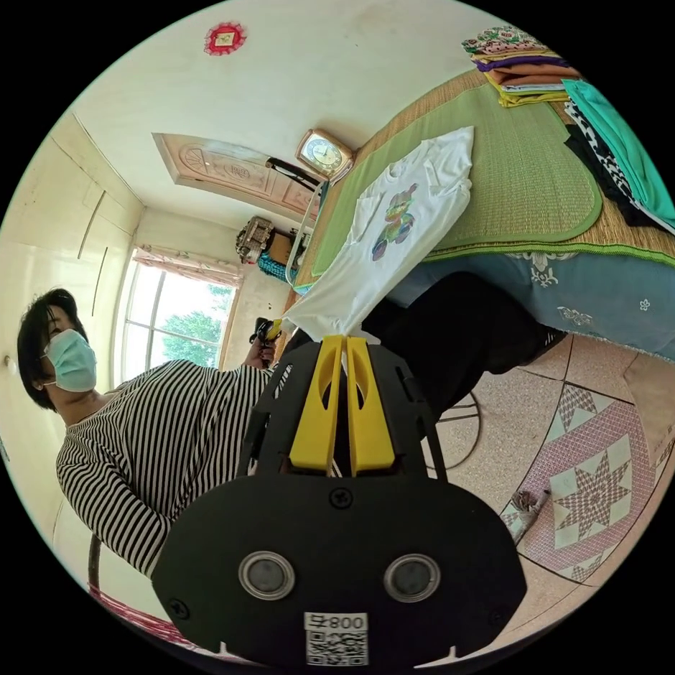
> depth of the spot at pixel [311, 455]
0.06 m
> depth of the spot at pixel [245, 268]
3.59 m
> depth of the spot at pixel [492, 397]
0.79 m
> depth of the spot at pixel [199, 309]
3.46 m
